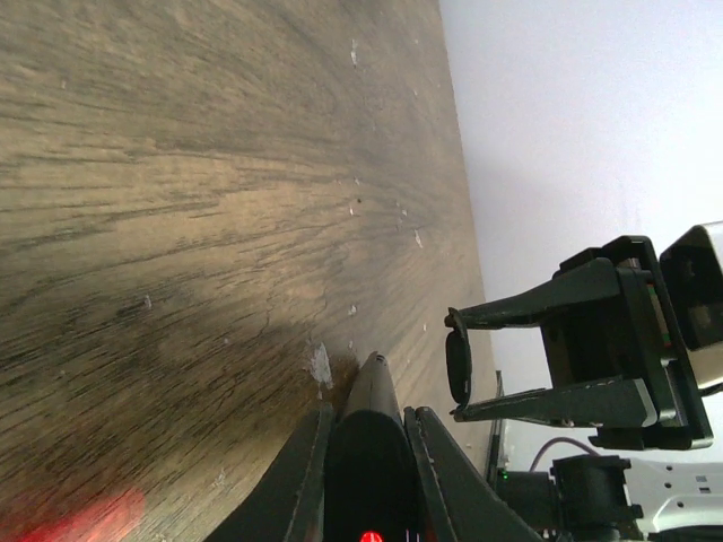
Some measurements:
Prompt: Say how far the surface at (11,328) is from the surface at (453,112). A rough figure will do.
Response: 0.70 m

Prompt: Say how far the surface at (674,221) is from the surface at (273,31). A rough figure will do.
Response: 0.74 m

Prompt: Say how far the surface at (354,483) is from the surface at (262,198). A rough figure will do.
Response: 0.11 m

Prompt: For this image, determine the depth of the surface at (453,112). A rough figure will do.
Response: 0.69 m

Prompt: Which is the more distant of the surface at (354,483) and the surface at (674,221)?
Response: The surface at (674,221)

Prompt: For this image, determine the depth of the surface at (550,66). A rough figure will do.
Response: 0.71 m

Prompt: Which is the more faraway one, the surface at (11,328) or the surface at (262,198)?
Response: The surface at (262,198)

